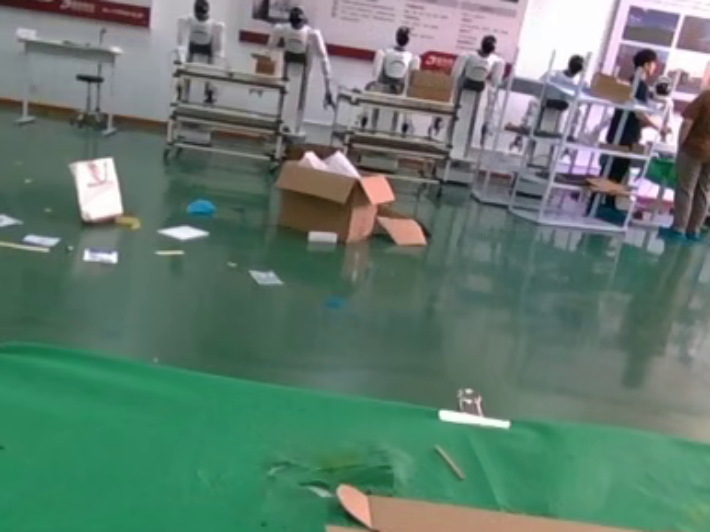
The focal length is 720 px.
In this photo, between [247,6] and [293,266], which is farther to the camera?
[247,6]

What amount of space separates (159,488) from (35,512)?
0.320 ft

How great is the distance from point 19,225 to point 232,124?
2398 millimetres

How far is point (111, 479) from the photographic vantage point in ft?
1.86

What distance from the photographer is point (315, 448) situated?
677 mm

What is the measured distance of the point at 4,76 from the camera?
17.968 feet

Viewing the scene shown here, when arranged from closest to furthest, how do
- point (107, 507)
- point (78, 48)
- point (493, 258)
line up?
point (107, 507)
point (493, 258)
point (78, 48)

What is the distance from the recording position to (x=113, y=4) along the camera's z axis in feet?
17.68

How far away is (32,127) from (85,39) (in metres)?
0.80

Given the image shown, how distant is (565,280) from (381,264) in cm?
108.1

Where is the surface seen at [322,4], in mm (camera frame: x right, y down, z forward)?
(-253, -1982, 5629)

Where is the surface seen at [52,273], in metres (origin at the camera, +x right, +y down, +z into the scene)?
(-1.220, 0.028, 2.830)

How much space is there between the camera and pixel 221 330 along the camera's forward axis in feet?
8.54

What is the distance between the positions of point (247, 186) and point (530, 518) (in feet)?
14.74

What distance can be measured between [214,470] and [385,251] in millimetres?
3537

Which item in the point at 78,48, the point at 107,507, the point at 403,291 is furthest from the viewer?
the point at 78,48

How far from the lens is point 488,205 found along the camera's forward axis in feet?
18.65

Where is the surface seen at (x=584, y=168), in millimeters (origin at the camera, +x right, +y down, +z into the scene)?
(1704, -721, 5597)

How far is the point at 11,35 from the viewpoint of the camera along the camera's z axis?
17.744 feet

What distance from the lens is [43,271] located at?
2813mm

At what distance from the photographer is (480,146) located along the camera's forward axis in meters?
5.85

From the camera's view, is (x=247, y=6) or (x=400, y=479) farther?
(x=247, y=6)

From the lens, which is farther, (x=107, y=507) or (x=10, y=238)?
(x=10, y=238)
